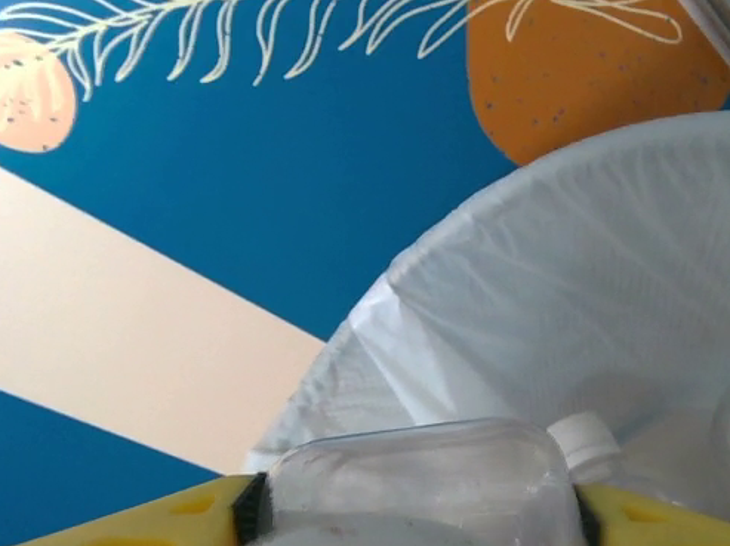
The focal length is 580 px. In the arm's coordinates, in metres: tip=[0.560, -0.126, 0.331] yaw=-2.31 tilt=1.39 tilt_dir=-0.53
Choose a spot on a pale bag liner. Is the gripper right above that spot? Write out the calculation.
Pale bag liner: at (653, 258)
Going straight down, the gripper lands at: (421, 509)
Offset right in the image: about 0.029 m
Offset up in the image: about 0.105 m
Image right, in the arm's axes = (cos(yaw), sin(yaw)) = (cos(-2.31), sin(-2.31)) = (-0.674, -0.739)
Image up, in the arm's axes = (-sin(yaw), cos(yaw)) = (0.739, -0.674)
Move = offset right * image right + offset up * image up = 0.029 * (-0.674, -0.739) + 0.105 * (0.739, -0.674) = (0.058, -0.092) m
Goal = tip + move = (0.560, -0.126) + (0.058, -0.092) = (0.618, -0.218) m
Length of the move = sqrt(0.058^2 + (-0.092)^2) = 0.109 m
Lined up (within 0.02 m)? 0.109 >= 0.02, so no
